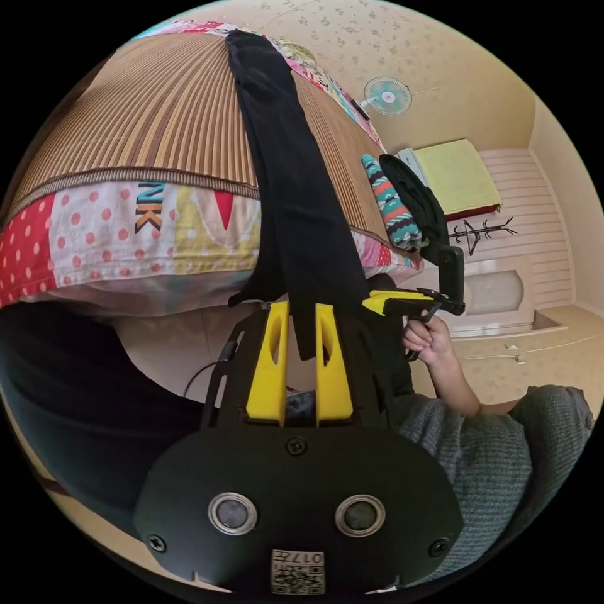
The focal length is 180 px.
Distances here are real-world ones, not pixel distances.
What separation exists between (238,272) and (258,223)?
66 millimetres

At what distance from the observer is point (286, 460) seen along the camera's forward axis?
4.2 cm

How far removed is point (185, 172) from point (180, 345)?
73.4cm

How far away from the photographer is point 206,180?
0.423ft

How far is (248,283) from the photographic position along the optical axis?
254 millimetres

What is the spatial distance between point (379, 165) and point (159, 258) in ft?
2.462

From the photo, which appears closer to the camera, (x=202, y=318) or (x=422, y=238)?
(x=422, y=238)

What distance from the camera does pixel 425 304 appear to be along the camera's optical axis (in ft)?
0.727

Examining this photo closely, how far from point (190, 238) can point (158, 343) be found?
69.4 cm

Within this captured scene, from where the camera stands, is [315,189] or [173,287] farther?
[315,189]

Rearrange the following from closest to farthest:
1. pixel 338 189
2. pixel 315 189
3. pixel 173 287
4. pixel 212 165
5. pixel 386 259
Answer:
pixel 212 165 → pixel 173 287 → pixel 315 189 → pixel 338 189 → pixel 386 259

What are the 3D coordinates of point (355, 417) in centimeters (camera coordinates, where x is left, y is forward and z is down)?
(-2.0, 6.1, 4.3)

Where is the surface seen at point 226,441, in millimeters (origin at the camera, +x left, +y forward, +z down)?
(25, 45, 44)

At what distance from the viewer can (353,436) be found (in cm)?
4.8

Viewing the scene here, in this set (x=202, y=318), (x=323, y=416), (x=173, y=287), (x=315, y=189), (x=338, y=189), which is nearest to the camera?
(x=323, y=416)

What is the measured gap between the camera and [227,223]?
6.30 inches

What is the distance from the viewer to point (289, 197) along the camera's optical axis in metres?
0.200

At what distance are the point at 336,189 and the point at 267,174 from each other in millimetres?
203

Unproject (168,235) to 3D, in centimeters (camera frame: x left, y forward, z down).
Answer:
(12.0, 12.3, -6.5)

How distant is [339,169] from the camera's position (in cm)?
35.2

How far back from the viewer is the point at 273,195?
18.4 cm

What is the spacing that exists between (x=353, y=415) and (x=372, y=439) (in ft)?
0.048

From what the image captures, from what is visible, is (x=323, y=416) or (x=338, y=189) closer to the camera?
(x=323, y=416)
